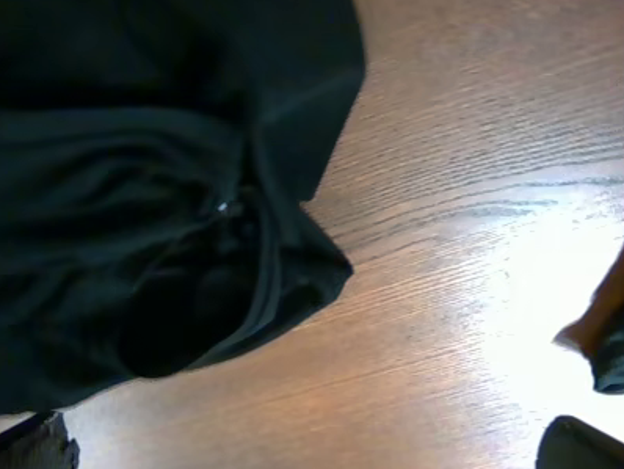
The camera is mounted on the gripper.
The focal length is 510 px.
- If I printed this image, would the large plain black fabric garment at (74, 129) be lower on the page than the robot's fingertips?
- No.
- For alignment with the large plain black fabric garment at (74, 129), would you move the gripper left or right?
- Left.
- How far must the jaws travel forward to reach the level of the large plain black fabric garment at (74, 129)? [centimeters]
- About 12.8 cm.
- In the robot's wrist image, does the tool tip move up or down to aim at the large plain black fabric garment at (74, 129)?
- Up.
